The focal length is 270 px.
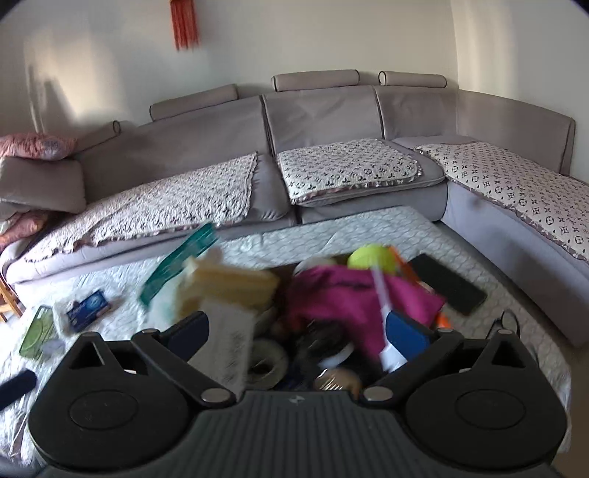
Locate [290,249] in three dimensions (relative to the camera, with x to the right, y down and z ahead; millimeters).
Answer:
(-19, -6, 460)

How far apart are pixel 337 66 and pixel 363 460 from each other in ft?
5.118

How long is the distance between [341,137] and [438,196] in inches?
25.05

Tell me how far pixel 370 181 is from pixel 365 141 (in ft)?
1.559

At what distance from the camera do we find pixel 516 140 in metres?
0.959

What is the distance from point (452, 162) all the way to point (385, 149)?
0.291 meters

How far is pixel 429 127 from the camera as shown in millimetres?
1356

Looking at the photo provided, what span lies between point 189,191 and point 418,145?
1008mm

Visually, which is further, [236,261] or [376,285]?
[236,261]

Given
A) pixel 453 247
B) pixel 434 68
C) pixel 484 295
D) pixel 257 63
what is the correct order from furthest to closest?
pixel 434 68 → pixel 257 63 → pixel 453 247 → pixel 484 295

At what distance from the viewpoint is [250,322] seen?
203 millimetres

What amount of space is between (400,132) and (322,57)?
591mm

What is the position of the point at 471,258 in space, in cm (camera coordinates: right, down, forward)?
(26.8, 0.8, 37.5)

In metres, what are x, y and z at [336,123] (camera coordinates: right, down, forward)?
(0.181, -0.667, 1.295)

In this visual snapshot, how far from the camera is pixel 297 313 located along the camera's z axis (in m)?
0.234

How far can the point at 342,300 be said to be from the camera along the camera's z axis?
0.704 feet

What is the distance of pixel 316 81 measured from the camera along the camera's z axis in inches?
46.98

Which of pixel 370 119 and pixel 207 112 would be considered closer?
pixel 207 112

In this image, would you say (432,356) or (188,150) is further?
(188,150)

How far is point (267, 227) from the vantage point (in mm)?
858

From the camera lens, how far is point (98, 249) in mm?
750

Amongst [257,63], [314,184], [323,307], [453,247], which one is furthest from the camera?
[257,63]

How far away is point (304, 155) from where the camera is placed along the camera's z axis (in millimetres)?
1109
